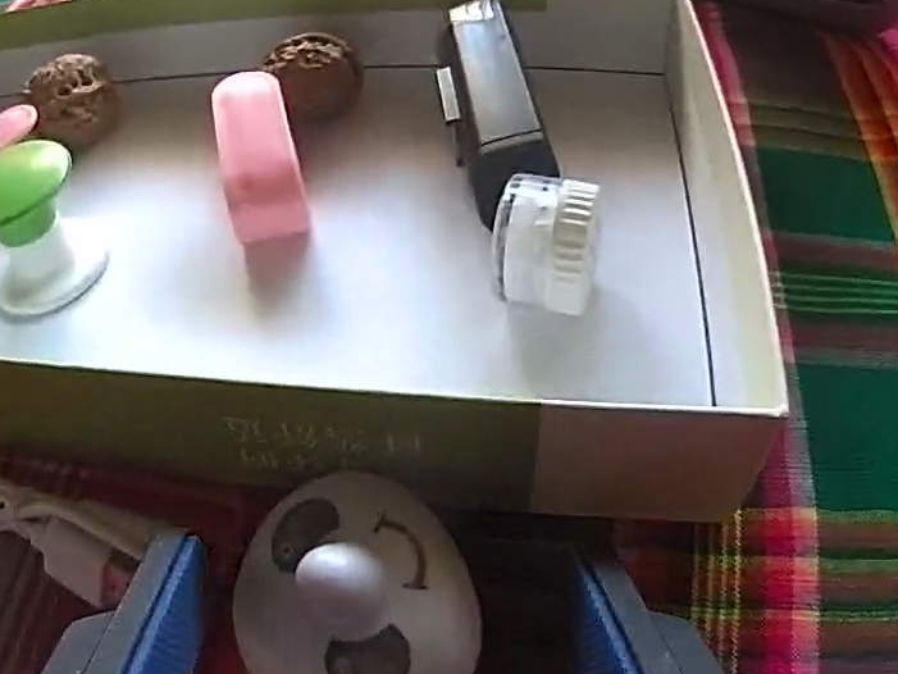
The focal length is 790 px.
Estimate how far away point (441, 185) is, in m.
0.19
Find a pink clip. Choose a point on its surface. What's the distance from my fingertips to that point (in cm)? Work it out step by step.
Where the fingertips would meet: at (379, 566), depth ~ 12.9 cm
Pink clip: at (254, 139), depth ~ 17.7 cm
Ahead = object depth - fingertip depth = 17.7 - 12.9 = 4.8 cm
Right of the fingertips ~ -2.9 cm
Down from the fingertips ~ -8.5 cm
Distance = sqrt(ahead**2 + right**2 + down**2) = sqrt(4.8**2 + (-2.9)**2 + (-8.5)**2) = 10.2 cm
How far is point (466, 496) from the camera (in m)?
0.13
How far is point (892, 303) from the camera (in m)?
0.15
